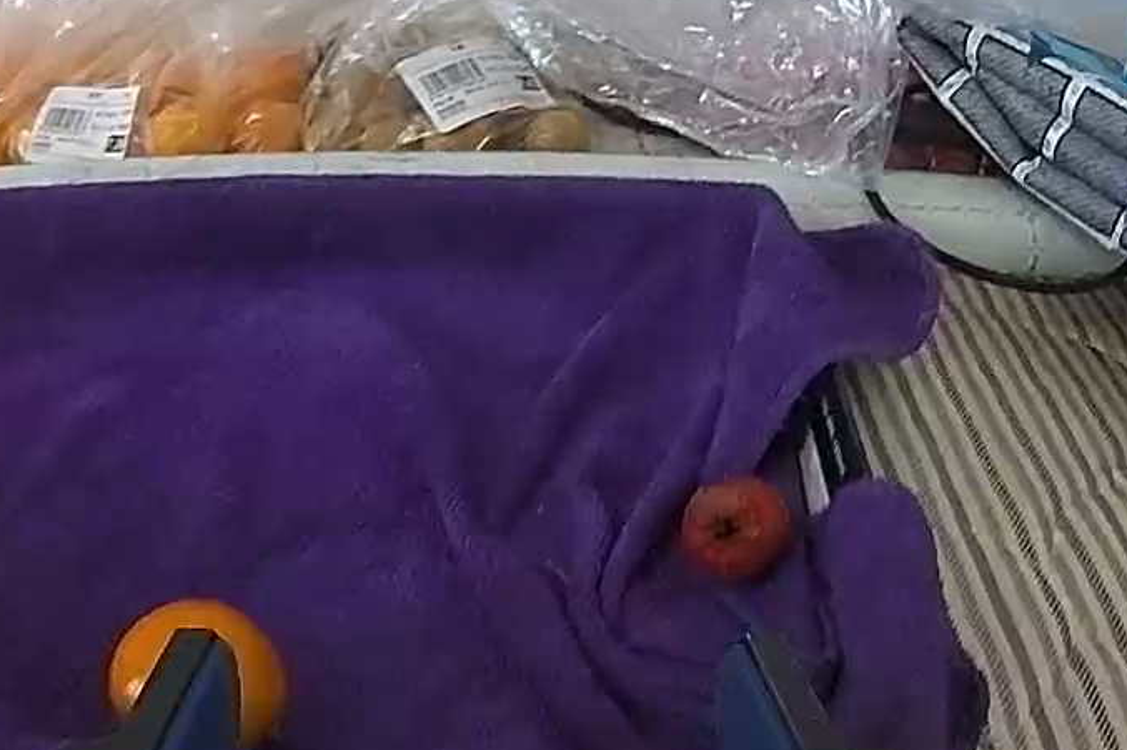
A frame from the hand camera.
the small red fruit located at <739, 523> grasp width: 23 mm
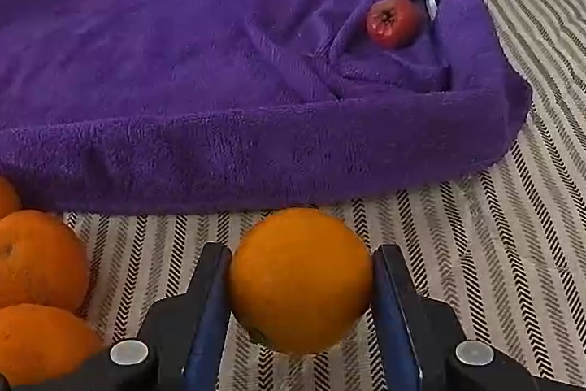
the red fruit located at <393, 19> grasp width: 25 mm
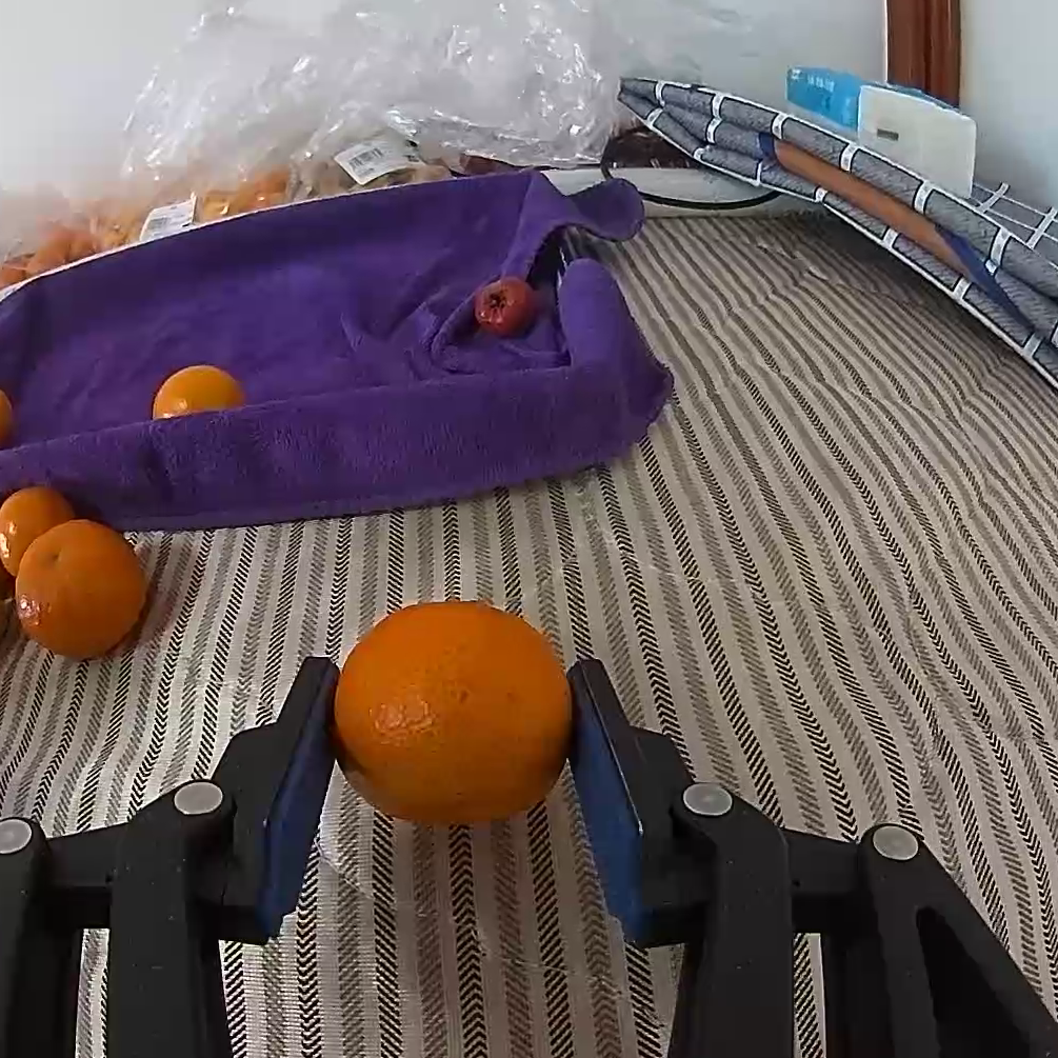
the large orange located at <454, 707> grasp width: 38 mm
